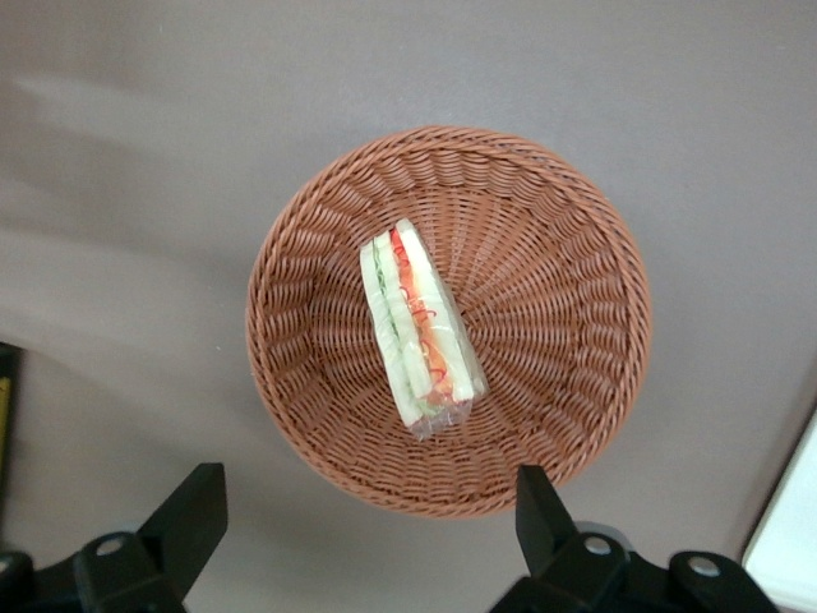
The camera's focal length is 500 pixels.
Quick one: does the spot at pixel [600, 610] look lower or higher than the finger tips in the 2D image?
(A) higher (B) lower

B

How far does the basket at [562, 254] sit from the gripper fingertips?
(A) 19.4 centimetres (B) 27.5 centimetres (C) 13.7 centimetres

B

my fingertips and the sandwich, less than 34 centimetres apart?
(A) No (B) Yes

B

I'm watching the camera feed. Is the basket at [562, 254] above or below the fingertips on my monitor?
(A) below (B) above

B

